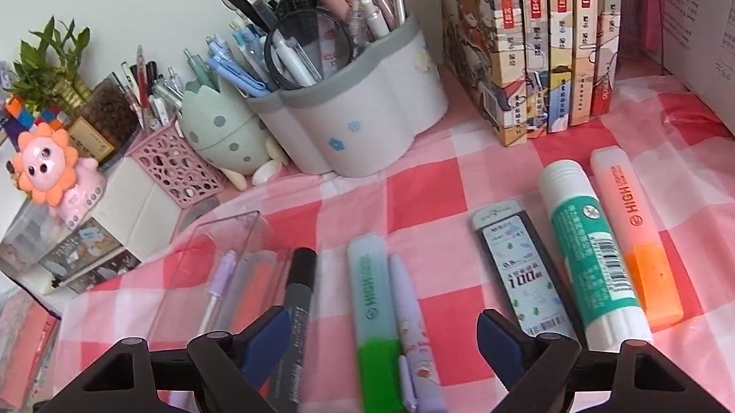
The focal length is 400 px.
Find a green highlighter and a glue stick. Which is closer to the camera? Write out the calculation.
Green highlighter: pixel (374, 318), depth ≈ 21.0 cm
Glue stick: pixel (588, 249), depth ≈ 16.6 cm
Compare the depths: 16.6 < 21.0
Closer: glue stick
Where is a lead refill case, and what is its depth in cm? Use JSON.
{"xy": [524, 269], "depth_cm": 19.8}
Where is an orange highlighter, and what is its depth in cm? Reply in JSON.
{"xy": [640, 238], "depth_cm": 17.1}
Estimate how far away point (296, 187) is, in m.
0.331
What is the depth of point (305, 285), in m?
0.247
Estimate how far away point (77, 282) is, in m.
0.353
